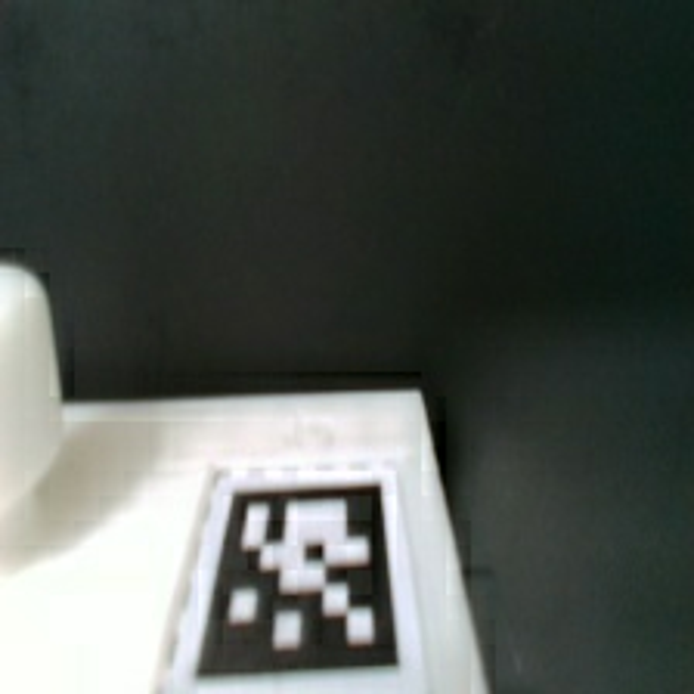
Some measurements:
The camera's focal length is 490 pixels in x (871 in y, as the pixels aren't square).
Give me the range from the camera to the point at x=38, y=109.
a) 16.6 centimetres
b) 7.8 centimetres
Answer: b) 7.8 centimetres
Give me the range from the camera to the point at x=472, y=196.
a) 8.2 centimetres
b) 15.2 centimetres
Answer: a) 8.2 centimetres
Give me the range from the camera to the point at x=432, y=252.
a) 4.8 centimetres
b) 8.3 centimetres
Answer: b) 8.3 centimetres
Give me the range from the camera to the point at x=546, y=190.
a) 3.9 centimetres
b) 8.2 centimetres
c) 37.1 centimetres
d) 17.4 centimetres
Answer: b) 8.2 centimetres
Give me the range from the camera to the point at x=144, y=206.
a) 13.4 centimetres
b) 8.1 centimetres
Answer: b) 8.1 centimetres
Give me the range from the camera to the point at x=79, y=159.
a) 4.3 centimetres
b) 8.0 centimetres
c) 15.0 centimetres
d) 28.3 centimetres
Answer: b) 8.0 centimetres
